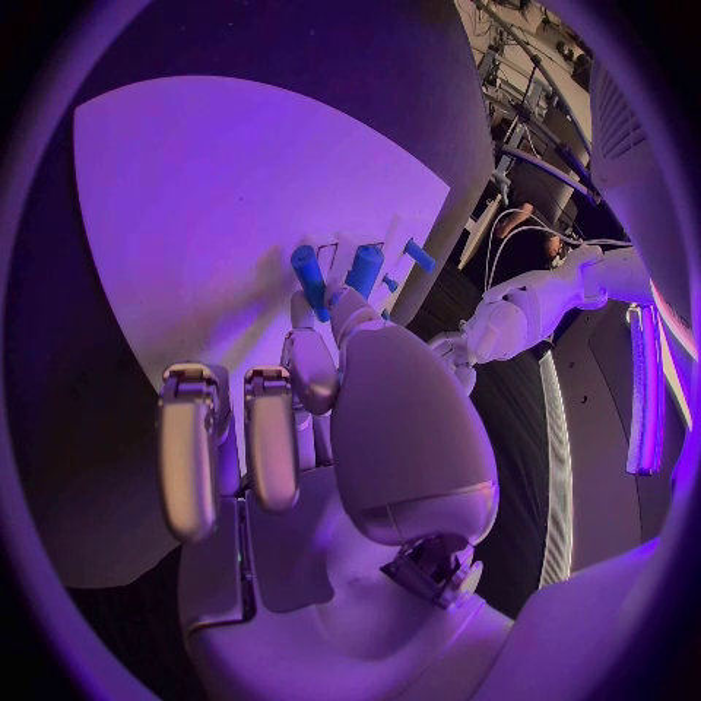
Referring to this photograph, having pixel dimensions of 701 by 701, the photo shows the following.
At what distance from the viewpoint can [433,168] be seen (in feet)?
0.593

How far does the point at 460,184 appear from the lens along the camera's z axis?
285mm

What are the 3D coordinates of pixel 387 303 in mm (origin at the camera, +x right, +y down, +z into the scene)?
(76, -66, 341)

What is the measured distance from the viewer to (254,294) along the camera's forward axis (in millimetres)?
113

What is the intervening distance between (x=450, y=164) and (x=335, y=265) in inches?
9.28

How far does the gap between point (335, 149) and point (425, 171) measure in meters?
0.141

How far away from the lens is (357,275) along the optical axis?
0.148 meters

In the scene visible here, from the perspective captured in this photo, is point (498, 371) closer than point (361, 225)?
No

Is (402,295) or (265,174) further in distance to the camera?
(402,295)

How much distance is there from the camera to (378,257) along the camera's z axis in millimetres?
147

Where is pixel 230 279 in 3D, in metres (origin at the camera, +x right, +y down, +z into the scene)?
(-0.063, -0.030, 0.093)

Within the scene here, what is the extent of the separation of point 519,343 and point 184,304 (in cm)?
45.5

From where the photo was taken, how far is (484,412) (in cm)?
129.0

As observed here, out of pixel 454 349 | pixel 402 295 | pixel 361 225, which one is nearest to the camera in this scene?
pixel 361 225

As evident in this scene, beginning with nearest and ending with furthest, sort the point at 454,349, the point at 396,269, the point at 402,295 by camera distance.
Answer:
the point at 396,269
the point at 454,349
the point at 402,295

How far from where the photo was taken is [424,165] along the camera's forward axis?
16.3cm

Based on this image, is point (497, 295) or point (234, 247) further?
point (497, 295)

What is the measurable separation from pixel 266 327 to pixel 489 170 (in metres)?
0.677

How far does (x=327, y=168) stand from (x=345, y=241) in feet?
0.140

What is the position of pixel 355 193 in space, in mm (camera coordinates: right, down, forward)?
(7, -90, 124)

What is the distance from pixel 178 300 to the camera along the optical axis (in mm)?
74

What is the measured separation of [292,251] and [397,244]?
0.152 m

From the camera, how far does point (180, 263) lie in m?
0.066
